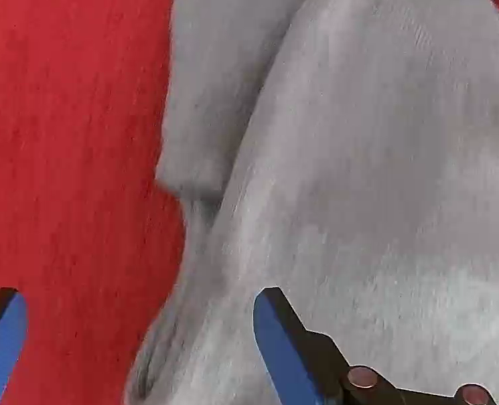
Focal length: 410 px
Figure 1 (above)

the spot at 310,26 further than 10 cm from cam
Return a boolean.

true

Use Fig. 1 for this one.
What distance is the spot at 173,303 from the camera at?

15.8 cm

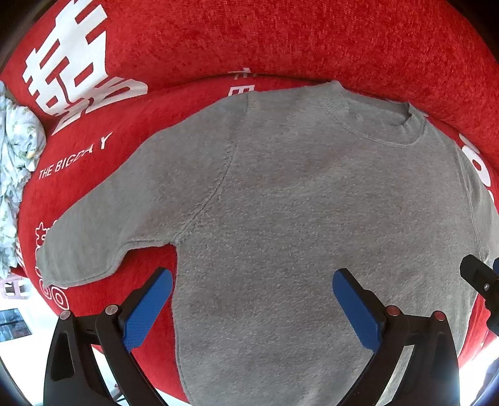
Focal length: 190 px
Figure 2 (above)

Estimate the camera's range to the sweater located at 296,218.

16.3 cm

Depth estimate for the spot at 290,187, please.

17.0 cm

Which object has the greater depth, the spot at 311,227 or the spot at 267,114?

the spot at 267,114

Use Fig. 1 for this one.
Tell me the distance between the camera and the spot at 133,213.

16.1 cm

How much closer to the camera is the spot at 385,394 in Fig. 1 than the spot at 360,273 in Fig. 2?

6.9 cm

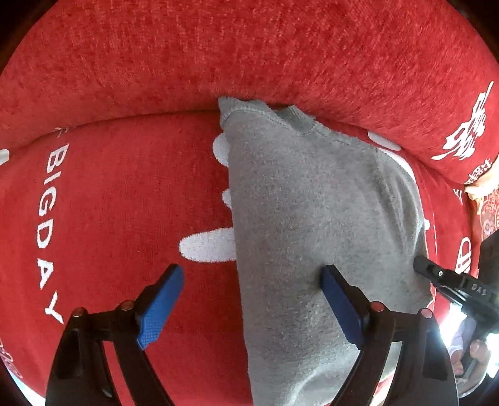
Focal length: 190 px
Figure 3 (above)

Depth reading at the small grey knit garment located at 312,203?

12.1 cm

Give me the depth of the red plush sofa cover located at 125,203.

13.7 cm

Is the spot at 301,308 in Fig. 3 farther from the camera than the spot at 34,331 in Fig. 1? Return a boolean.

false

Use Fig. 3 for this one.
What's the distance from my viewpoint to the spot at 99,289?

11.2 cm

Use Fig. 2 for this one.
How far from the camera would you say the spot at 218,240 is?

16.4 cm

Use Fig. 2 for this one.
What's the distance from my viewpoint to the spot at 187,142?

19.5 cm

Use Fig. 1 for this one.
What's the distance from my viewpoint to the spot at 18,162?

14.9 cm

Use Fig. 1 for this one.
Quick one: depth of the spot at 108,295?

15.5 cm

